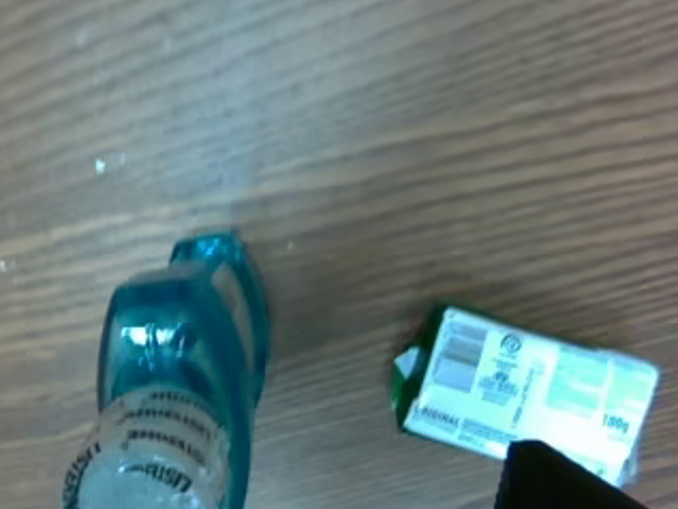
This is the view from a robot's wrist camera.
The depth at the surface at column 602, row 392 is 28.8 cm.
The segment joining the surface at column 627, row 403 and the surface at column 443, row 127 has a length of 12.8 cm.
The surface at column 443, row 127 is at a depth of 29.8 cm.
The surface at column 105, row 448 and the surface at column 627, row 403 differ in depth, and the closer of them is the surface at column 105, row 448.
Along the camera's viewing axis, the surface at column 257, row 45 is 28.7 cm out.
From where the picture was taken, the surface at column 368, row 75 is about 29.2 cm away.
The real-world distance between the surface at column 257, row 45 and the surface at column 294, row 184 is approximately 6.1 cm.
In camera coordinates, the surface at column 294, row 184 has a depth of 29.7 cm.
